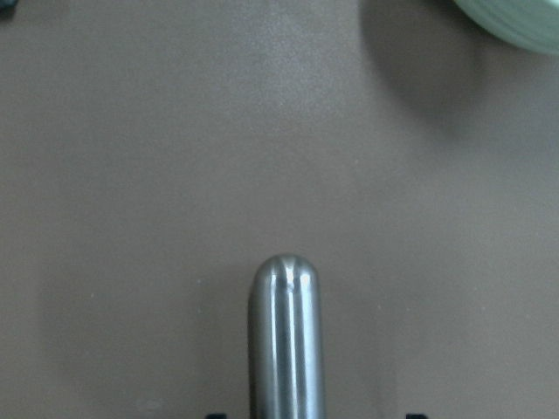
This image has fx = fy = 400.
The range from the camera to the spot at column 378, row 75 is 17.2 centimeters.
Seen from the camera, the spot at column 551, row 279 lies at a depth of 17.2 centimeters.
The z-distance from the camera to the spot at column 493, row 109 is 17.5 centimeters.
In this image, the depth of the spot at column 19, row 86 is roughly 15.8 centimeters.
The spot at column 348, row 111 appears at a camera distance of 16.9 centimeters.
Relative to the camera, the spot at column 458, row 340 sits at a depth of 16.7 centimeters.
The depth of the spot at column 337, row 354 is 16.2 centimeters.
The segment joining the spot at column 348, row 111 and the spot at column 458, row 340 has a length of 10.6 centimeters.
